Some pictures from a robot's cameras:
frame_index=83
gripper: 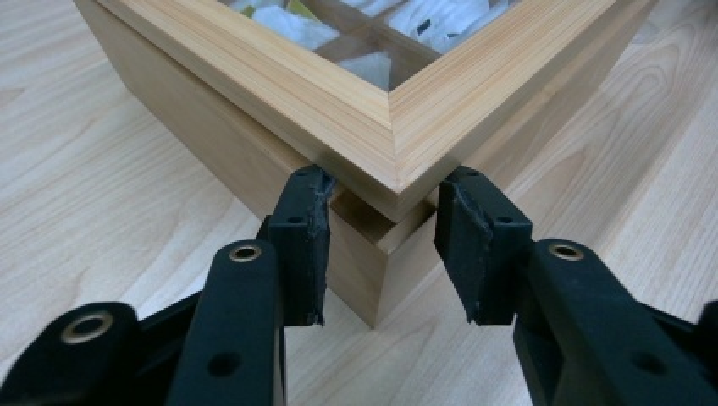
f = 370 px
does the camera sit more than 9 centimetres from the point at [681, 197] Yes.
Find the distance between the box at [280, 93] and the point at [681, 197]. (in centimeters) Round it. 23 centimetres.
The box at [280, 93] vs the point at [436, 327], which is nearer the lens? The box at [280, 93].
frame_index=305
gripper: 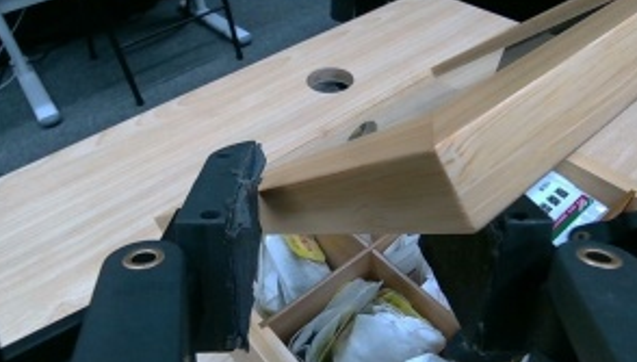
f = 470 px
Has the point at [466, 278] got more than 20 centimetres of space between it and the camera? No.
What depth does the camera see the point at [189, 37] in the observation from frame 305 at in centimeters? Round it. 201 centimetres.
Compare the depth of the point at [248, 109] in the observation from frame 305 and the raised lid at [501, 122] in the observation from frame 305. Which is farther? The point at [248, 109] in the observation from frame 305.
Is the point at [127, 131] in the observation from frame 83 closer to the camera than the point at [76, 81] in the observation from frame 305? Yes.
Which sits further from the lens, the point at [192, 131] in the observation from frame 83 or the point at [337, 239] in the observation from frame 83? The point at [192, 131] in the observation from frame 83.
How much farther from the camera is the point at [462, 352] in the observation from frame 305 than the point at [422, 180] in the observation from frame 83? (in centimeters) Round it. 10 centimetres.
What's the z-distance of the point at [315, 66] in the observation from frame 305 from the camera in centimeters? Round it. 53 centimetres.
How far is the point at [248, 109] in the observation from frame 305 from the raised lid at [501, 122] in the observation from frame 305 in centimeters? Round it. 41 centimetres.
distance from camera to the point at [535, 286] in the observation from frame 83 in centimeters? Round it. 7 centimetres.
